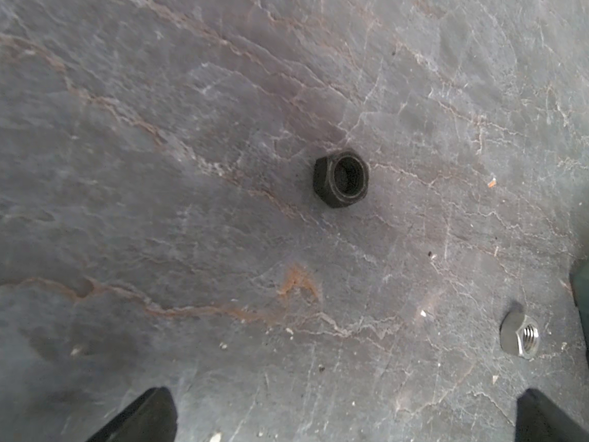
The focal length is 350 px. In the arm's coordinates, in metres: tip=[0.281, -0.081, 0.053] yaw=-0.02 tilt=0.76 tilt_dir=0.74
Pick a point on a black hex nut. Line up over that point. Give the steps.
Black hex nut: pixel (341, 180)
Where the gripper would land: (269, 359)
Offset right in the picture ≈ 0.030 m
Offset up in the picture ≈ 0.066 m
Picture right, in the arm's axes = (cos(yaw), sin(yaw)) = (cos(-0.02), sin(-0.02)) = (1.000, -0.020)
Picture up, in the arm's axes = (-sin(yaw), cos(yaw)) = (0.020, 1.000)
Move = offset right × picture right + offset up × picture up = 0.030 × (1.000, -0.020) + 0.066 × (0.020, 1.000) = (0.031, 0.065) m
Goal = tip + move = (0.281, -0.081) + (0.031, 0.065) = (0.312, -0.016) m
Length of the move = √(0.031² + 0.065²) = 0.072 m
Already lined up (within 0.02 m)? 0.072 ≥ 0.02, so no
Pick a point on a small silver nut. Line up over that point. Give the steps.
Small silver nut: pixel (520, 336)
Where the gripper would land: (269, 359)
Offset right in the picture ≈ 0.154 m
Offset up in the picture ≈ -0.015 m, ignoring height (the point only appears above the landing spot because of the viewpoint)
Picture right, in the arm's axes = (cos(yaw), sin(yaw)) = (cos(-0.02), sin(-0.02)) = (1.000, -0.020)
Picture up, in the arm's axes = (-sin(yaw), cos(yaw)) = (0.020, 1.000)
Move = offset right × picture right + offset up × picture up = 0.154 × (1.000, -0.020) + (-0.015) × (0.020, 1.000) = (0.154, -0.018) m
Goal = tip + move = (0.281, -0.081) + (0.154, -0.018) = (0.435, -0.099) m
Length of the move = √(0.154² + (-0.018)²) = 0.155 m
Already lined up (within 0.02 m)? 0.155 ≥ 0.02, so no
